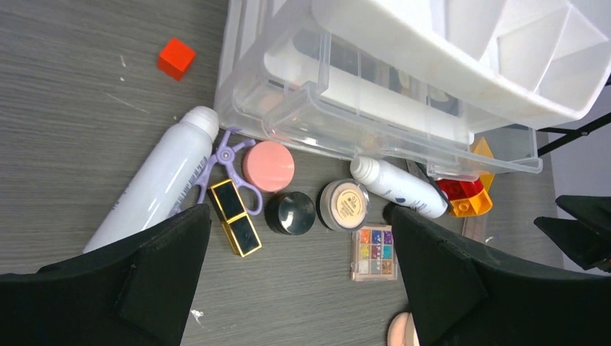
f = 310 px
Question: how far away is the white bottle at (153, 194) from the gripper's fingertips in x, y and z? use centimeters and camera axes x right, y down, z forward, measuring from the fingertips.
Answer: -11.8, -0.2, 9.7

